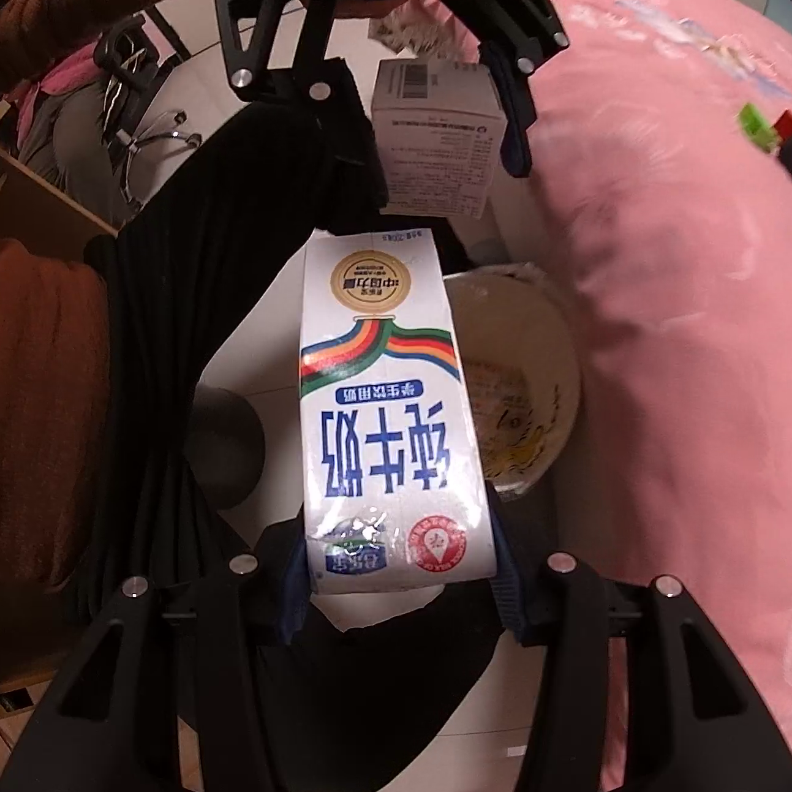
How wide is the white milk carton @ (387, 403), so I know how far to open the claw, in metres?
Looks like 0.046 metres.
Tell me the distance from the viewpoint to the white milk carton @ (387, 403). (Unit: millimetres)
The depth is 102 millimetres.
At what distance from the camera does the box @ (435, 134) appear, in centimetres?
That's 10.0 centimetres.
